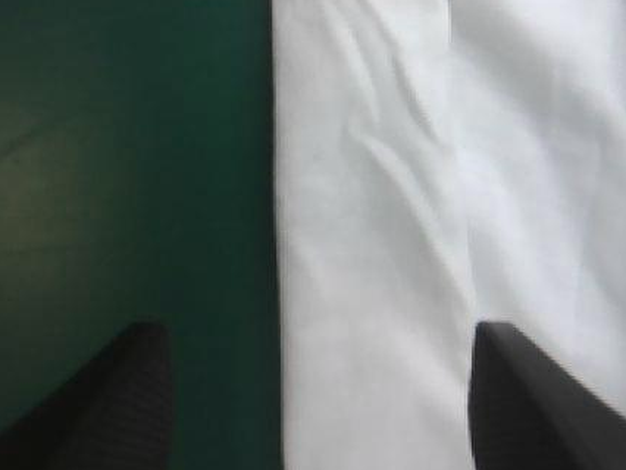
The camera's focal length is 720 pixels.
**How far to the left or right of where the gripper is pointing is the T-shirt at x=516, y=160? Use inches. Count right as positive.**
1.9

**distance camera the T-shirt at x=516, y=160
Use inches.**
7.2

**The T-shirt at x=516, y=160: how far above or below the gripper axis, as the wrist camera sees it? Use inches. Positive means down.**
-0.5

